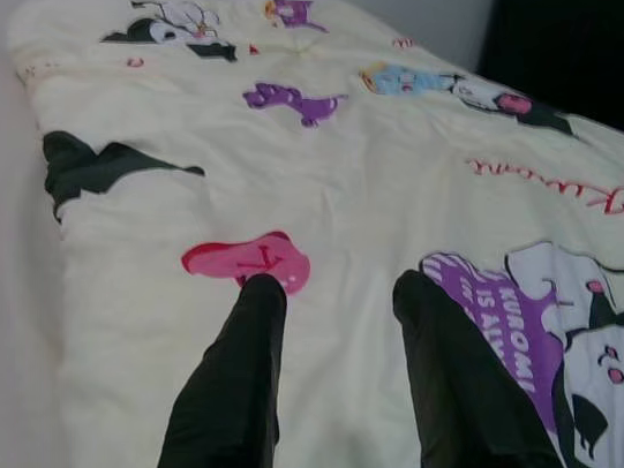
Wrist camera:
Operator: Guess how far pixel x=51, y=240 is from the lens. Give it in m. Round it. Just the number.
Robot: 0.36
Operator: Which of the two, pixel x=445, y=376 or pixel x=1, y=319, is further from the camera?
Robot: pixel x=1, y=319
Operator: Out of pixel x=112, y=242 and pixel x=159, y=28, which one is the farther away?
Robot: pixel x=159, y=28
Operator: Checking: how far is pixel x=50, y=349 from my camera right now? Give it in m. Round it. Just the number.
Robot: 0.29
